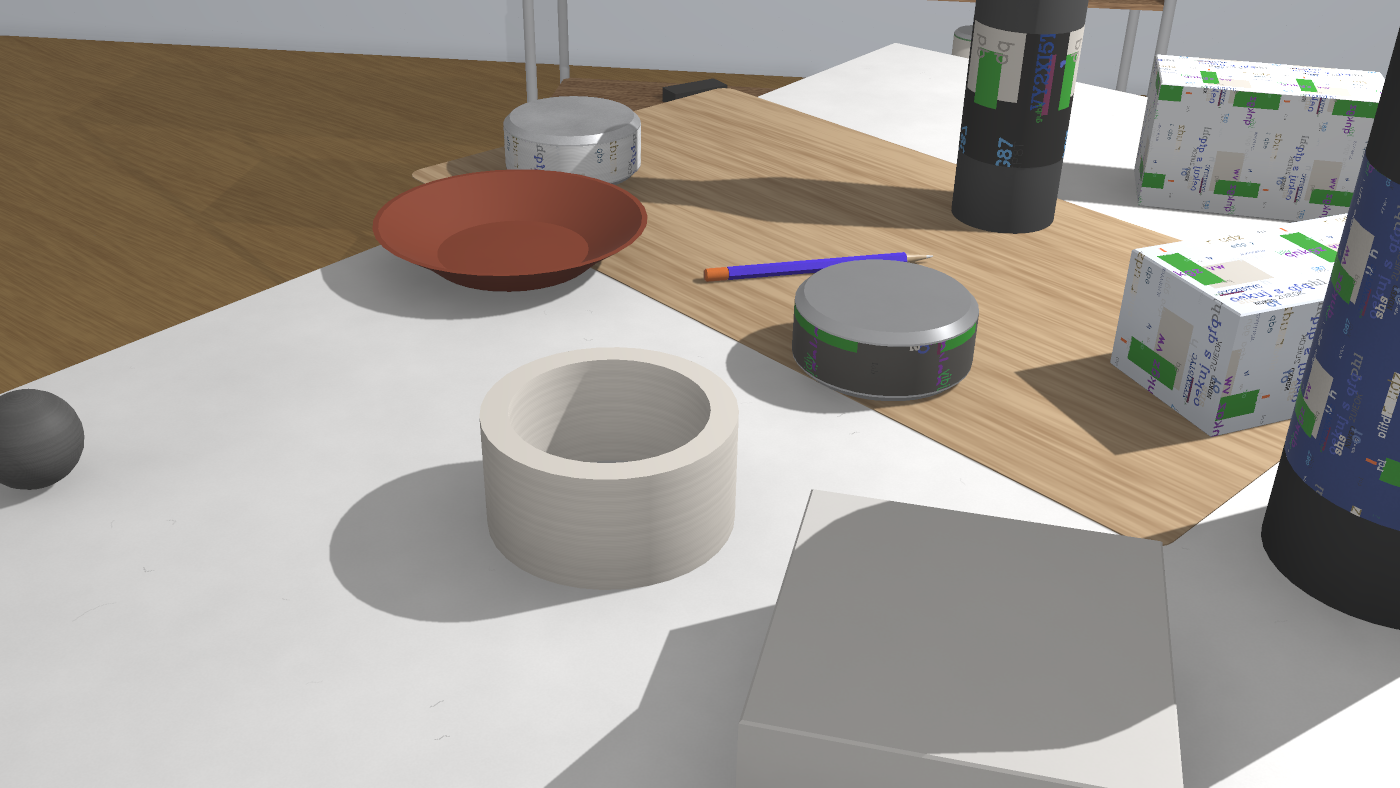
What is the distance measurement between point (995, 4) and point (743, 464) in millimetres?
319

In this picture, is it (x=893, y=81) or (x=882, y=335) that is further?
(x=893, y=81)

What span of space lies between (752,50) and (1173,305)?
11.986 feet

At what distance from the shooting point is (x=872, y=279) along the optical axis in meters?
0.639

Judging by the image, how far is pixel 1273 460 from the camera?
573 mm

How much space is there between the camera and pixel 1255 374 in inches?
22.76

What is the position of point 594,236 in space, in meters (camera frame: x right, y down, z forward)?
(-0.058, -0.087, 0.748)

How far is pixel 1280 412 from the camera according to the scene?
59.7cm

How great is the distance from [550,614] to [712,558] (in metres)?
0.067

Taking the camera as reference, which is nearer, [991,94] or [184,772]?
[184,772]

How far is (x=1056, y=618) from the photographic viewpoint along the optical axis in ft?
1.332

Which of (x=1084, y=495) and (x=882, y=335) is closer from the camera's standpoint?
(x=1084, y=495)

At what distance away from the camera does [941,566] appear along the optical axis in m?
0.427

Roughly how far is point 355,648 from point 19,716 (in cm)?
10.5

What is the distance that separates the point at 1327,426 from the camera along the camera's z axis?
472 mm

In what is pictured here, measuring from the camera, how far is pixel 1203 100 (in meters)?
0.781

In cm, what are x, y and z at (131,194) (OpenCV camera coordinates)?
(-135.6, -47.6, 322.3)
